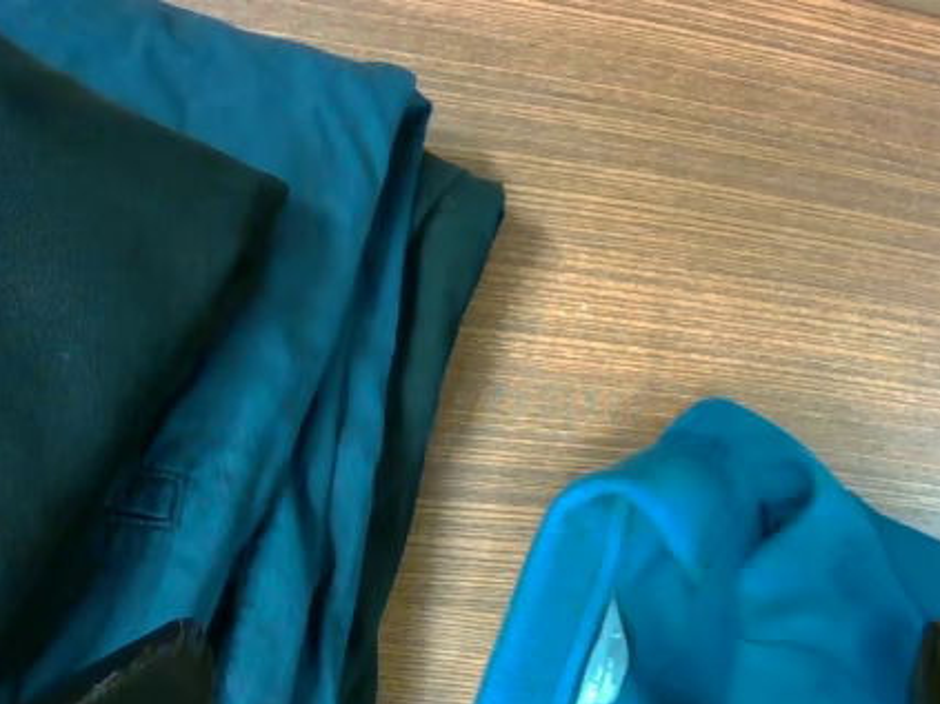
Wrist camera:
**Question:** Please give the horizontal and the vertical move that line up the jaws with the small label. (Unit: m)
**Answer:** 0.013m to the right, then 0.123m down.

**Question:** How deep is the blue fabric near <776, 589> relative to the fingertips, in the gripper's pointing direction, in m?
**Answer:** 0.129m.

**Question:** Is the blue fabric near <776, 589> left or right of the robot hand?
**Answer:** Right.

**Question:** Advance the TCP 0.19m along its approach direction: would it remain short of the small label? Answer yes or no.
**Answer:** No.

